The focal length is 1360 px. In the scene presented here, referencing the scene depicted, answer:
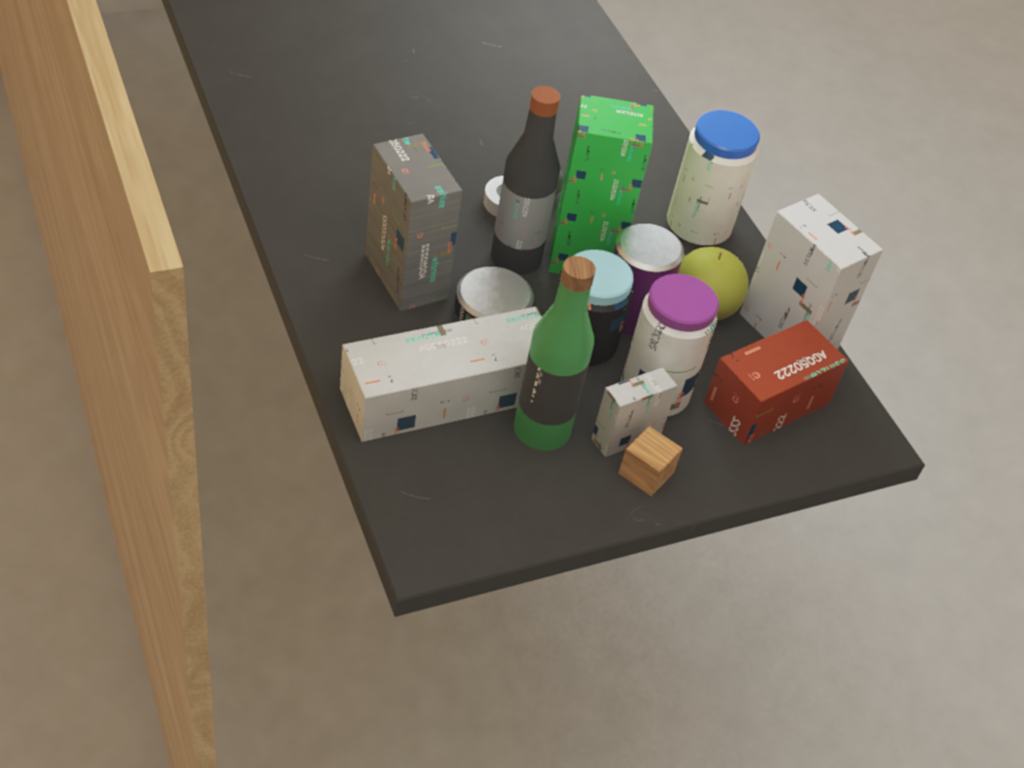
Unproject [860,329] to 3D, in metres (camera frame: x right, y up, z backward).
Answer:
(0.645, 0.101, -2.518)

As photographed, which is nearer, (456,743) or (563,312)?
(563,312)

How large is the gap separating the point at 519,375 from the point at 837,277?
13.61 inches

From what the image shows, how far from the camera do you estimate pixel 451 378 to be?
1.350 meters

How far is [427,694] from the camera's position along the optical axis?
6.259ft

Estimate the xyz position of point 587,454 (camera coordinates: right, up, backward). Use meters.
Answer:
(0.078, -0.072, -1.397)

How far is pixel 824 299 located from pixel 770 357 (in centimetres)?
8.8

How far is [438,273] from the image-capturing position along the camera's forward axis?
147.9cm

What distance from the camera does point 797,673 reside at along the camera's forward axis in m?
2.010

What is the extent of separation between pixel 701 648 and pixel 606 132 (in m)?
0.903

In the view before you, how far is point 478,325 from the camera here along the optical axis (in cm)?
140.3

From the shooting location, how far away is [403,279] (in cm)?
146.0

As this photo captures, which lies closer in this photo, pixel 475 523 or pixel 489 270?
pixel 475 523

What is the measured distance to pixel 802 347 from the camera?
143.9 centimetres

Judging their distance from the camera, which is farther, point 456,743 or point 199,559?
point 456,743

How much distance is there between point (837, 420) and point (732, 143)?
0.332 metres

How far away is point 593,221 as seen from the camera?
150.7 centimetres
